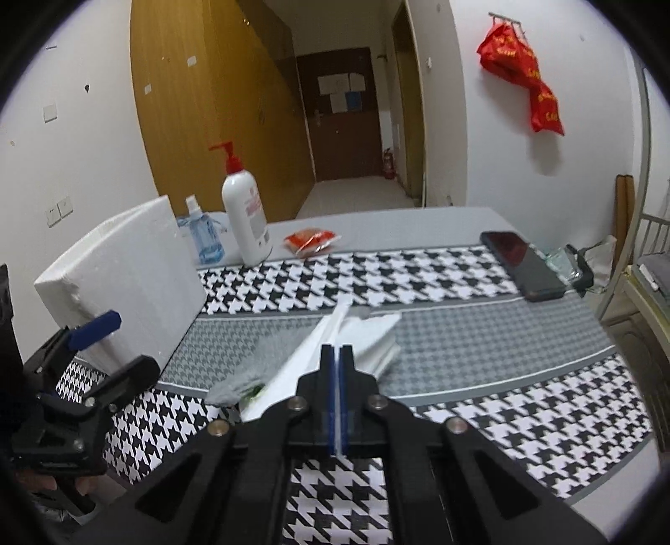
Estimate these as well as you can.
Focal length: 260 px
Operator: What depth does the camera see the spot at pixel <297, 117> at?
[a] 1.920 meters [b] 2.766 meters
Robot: b
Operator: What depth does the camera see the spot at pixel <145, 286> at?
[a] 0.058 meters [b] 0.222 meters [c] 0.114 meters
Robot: b
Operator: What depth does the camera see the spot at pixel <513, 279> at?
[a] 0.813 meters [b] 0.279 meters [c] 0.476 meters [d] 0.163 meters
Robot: b
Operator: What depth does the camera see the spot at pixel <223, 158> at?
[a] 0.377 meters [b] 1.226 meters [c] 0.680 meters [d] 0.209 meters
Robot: b
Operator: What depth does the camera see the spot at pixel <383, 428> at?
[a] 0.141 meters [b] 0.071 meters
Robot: b
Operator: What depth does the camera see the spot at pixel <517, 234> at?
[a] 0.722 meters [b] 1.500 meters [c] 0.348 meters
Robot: c
